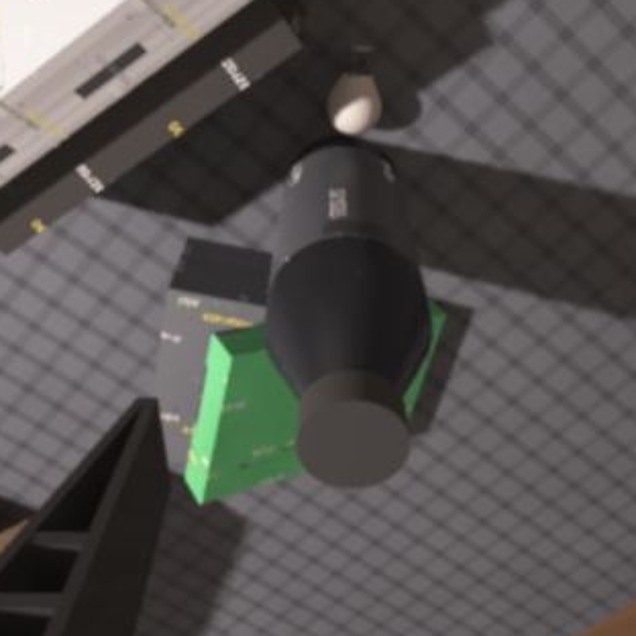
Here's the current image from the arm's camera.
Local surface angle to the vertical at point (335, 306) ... 23°
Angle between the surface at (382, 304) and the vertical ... 23°
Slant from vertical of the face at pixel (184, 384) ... 90°
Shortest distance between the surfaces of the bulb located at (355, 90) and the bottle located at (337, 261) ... 0.005 m
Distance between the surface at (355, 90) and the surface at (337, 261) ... 0.103 m
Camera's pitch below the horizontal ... 57°
